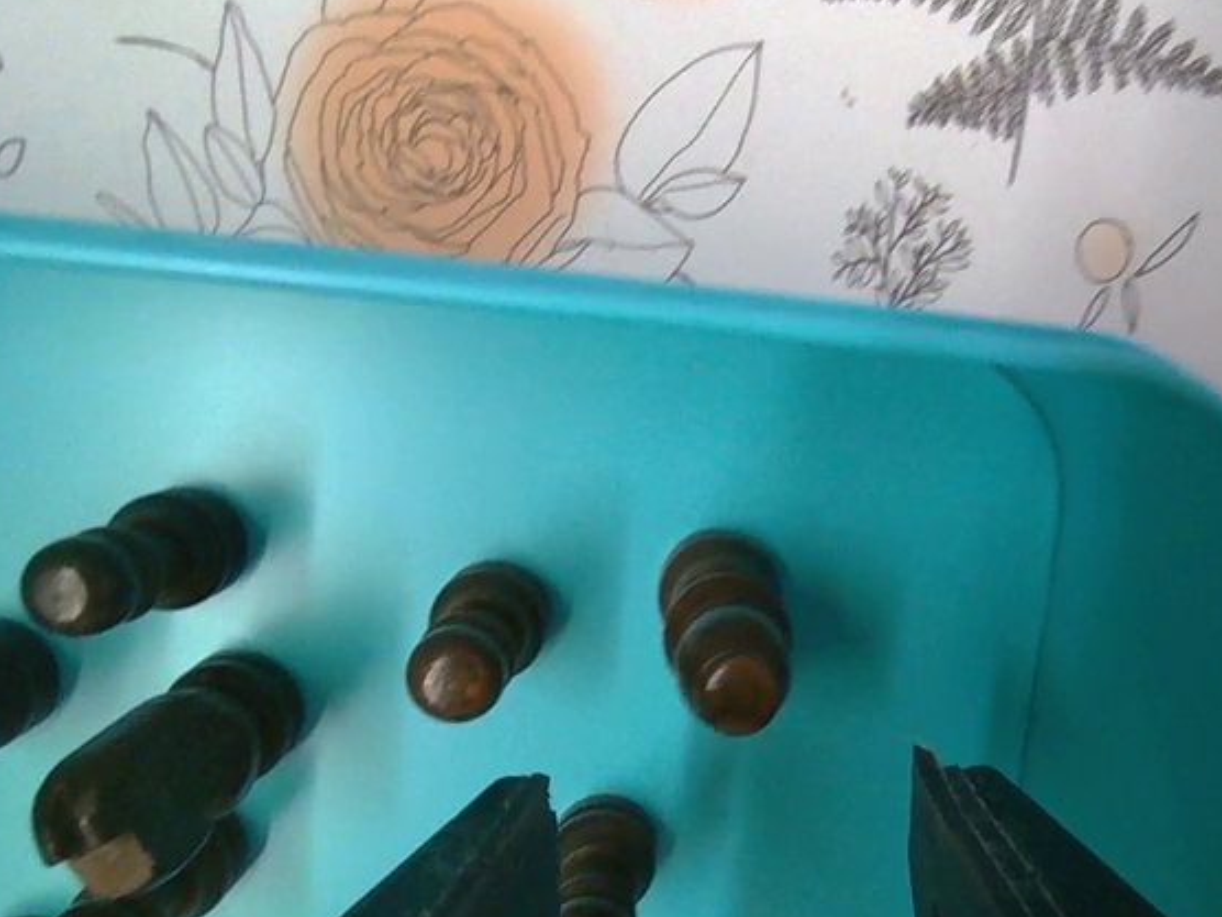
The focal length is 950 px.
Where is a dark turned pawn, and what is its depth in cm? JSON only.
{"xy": [172, 548], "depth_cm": 11.4}
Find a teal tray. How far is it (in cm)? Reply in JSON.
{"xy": [1020, 504], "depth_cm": 13.3}
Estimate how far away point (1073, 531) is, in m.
0.13
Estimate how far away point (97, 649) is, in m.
0.13
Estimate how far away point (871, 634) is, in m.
0.14
